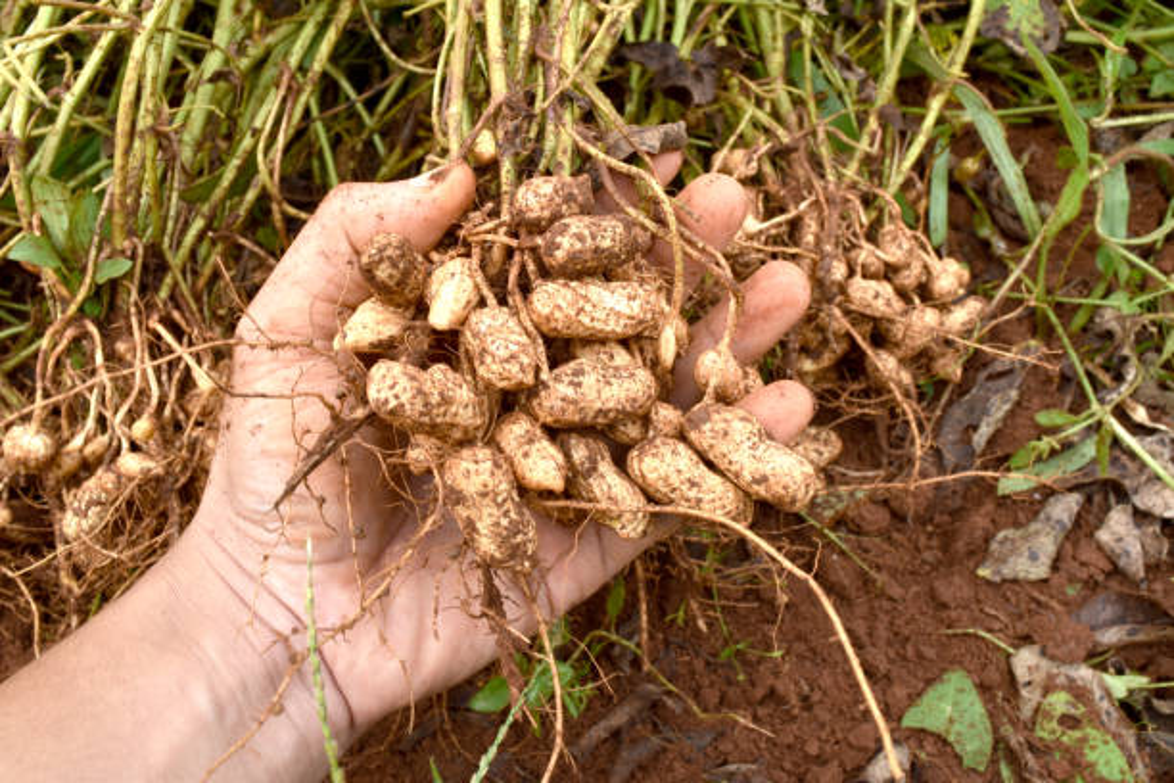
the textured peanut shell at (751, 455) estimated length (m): 0.038
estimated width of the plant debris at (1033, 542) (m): 0.017
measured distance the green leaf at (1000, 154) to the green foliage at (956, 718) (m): 0.178
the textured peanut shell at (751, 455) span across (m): 0.015
